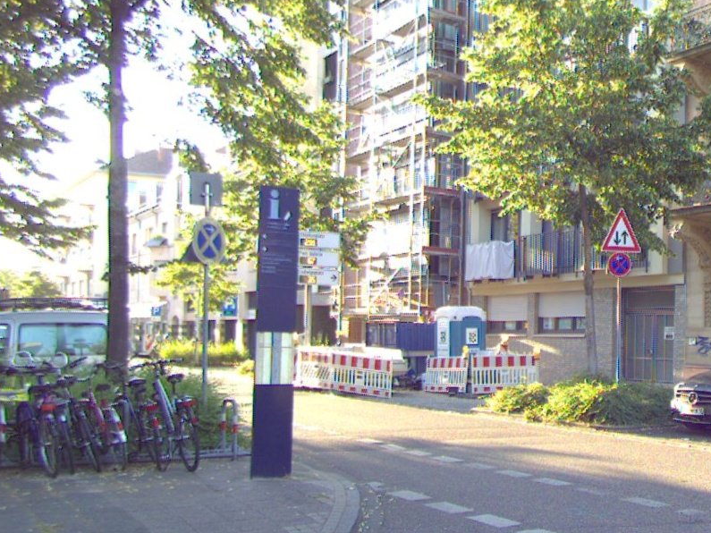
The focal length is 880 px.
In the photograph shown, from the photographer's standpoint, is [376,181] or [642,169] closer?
[642,169]

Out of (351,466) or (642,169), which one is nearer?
(351,466)

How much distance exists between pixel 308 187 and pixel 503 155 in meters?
16.1

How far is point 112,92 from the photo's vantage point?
13.3m

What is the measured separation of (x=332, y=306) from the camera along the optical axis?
3675cm

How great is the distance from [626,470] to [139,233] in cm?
6780

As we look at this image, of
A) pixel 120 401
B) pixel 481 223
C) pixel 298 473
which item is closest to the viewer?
pixel 298 473

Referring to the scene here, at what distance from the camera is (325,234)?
29.1 metres

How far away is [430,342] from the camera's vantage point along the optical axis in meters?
24.9

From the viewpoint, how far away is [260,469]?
911cm

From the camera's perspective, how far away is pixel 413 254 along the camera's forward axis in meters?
32.7

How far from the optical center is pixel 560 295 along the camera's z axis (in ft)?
87.5

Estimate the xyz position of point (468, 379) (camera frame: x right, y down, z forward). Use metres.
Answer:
(2.87, 2.77, 22.31)

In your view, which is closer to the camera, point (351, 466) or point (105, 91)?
point (351, 466)

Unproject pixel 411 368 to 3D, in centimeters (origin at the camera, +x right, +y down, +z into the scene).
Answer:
(168, 289, 2618)

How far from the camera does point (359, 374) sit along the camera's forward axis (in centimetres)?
2239

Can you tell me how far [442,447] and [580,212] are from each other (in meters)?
7.39

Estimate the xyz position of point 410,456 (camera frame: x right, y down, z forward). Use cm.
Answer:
(67, 217, 1046)

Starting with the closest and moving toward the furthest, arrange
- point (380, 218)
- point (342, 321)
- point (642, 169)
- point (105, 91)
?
point (105, 91) < point (642, 169) < point (380, 218) < point (342, 321)

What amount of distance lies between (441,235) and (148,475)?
23811 millimetres

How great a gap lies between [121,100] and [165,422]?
25.4 feet

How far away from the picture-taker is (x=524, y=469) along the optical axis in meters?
9.18

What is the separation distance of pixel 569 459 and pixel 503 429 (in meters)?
3.41
